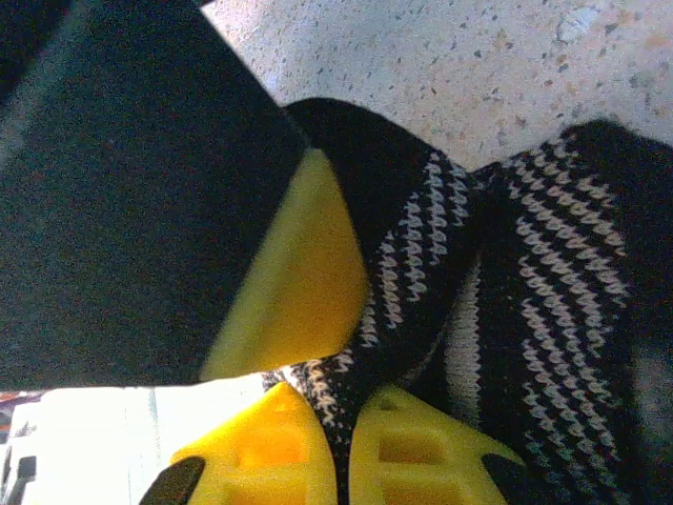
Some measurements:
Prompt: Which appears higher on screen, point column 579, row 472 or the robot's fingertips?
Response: In the photo, the robot's fingertips appear higher than point column 579, row 472.

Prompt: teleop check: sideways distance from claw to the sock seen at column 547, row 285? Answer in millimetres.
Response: 41 millimeters right to line up with the sock seen at column 547, row 285.

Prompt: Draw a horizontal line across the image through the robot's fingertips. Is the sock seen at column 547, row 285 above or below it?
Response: The sock seen at column 547, row 285 appears above the robot's fingertips in the image.

